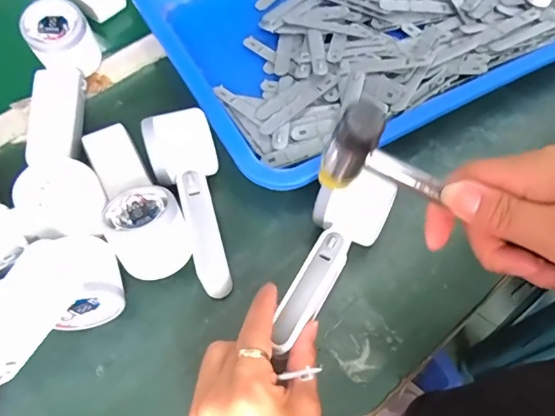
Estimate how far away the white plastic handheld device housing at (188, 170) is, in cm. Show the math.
Endpoints: (171, 113), (218, 299)
Real size ≈ 15.9 cm
Size in pixels = √((218 − 171)² + (299 − 113)²) = 192 px
Focal length ≈ 450 px
Distance from the camera = focal length × real size ÷ size in pixels = 450 × 15.9 ÷ 192 = 37.3 cm
